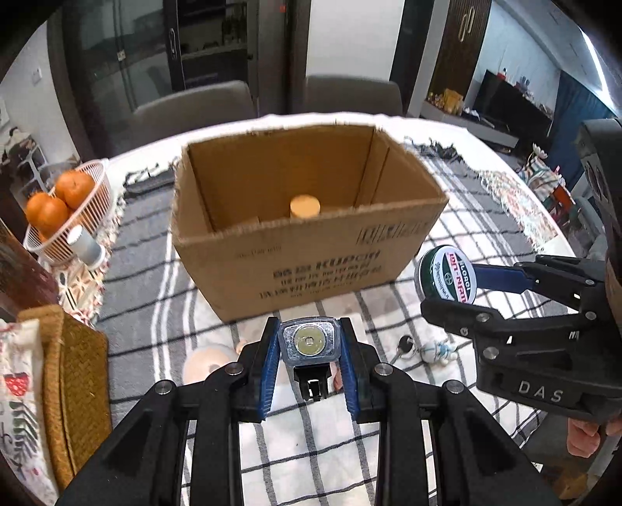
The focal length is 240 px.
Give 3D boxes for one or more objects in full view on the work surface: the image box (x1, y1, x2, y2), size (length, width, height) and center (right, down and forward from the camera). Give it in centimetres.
1. cardboard box: [172, 125, 447, 321]; [23.8, 15.6, 15.2]; [-0.6, -4.0, 26.1] cm

